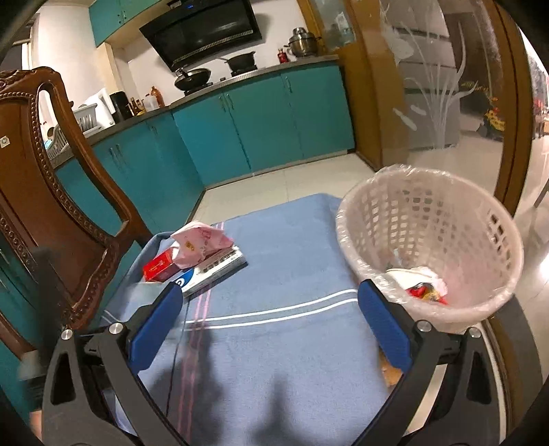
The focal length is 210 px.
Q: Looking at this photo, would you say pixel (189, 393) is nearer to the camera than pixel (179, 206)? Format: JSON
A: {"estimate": true}
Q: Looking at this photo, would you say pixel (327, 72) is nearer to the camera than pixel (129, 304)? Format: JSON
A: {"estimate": false}
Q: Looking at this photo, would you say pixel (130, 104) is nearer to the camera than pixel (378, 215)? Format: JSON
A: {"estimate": false}
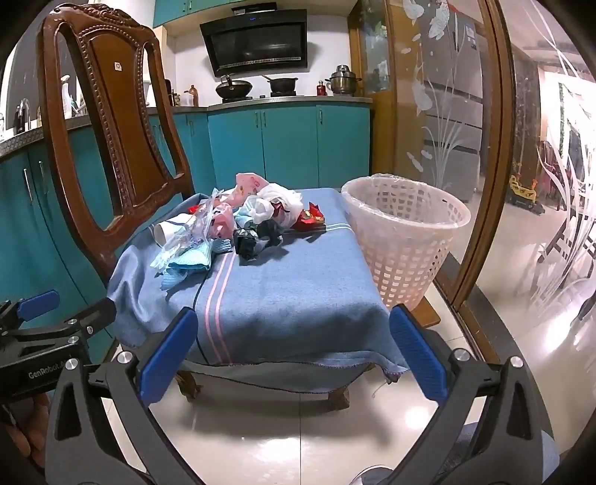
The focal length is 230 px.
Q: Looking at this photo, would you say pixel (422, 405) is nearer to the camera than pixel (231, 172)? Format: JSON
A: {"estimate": true}
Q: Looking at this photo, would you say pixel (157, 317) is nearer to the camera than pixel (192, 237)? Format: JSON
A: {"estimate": true}
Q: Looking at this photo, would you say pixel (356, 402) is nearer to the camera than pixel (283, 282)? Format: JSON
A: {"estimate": false}
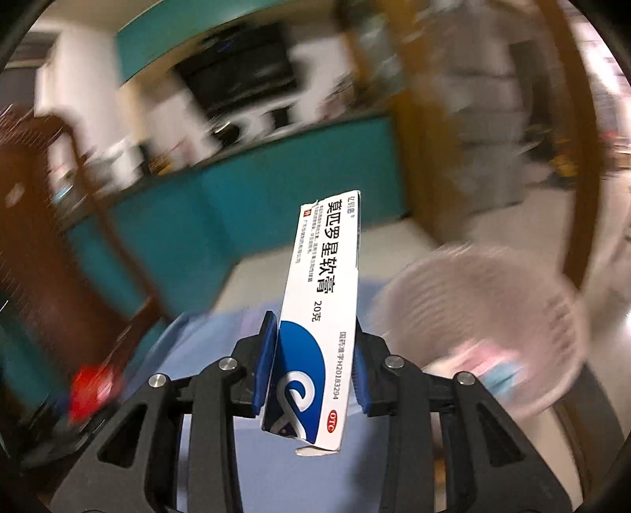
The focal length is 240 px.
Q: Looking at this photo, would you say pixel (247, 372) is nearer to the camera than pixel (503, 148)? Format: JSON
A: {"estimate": true}
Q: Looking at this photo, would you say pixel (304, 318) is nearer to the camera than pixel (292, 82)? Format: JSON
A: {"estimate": true}
